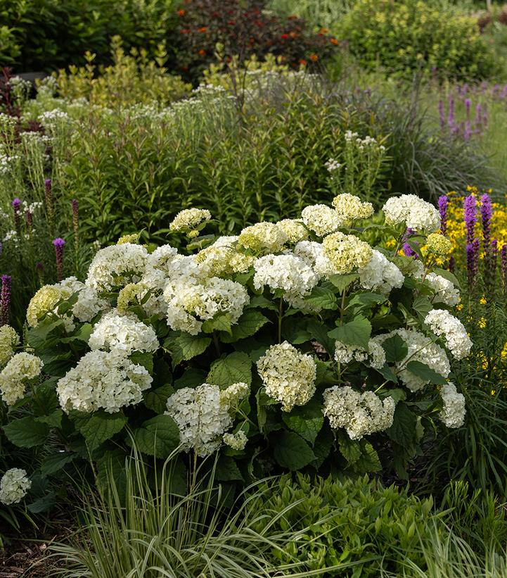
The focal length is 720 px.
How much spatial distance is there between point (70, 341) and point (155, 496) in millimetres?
734

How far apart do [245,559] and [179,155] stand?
12.9ft

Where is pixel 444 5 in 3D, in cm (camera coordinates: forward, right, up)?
(1689, 450, 665)

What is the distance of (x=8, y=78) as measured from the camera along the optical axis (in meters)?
7.29

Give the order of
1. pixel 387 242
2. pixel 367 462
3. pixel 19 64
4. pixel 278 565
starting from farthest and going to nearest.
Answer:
pixel 19 64
pixel 387 242
pixel 367 462
pixel 278 565

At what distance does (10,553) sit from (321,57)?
11193 millimetres

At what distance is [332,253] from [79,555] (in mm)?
1489

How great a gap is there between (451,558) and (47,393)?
170 centimetres

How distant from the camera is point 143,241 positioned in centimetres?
586

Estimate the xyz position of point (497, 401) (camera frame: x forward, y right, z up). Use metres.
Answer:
(3.46, 1.18, -0.54)

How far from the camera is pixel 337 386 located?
2.93 metres

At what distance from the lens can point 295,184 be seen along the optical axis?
20.0ft

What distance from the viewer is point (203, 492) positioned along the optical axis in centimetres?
268

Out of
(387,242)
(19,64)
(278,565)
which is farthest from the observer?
(19,64)

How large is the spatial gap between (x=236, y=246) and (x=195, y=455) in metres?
0.94

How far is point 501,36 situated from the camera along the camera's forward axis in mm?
18359

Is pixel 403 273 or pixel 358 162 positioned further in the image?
pixel 358 162

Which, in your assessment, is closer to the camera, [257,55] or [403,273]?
[403,273]

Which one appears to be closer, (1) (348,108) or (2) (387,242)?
(2) (387,242)

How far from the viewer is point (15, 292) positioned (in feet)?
15.5

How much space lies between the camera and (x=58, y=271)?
3939mm

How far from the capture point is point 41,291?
2.93 meters

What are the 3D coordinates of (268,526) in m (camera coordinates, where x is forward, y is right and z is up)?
(2.51, 0.05, -0.83)
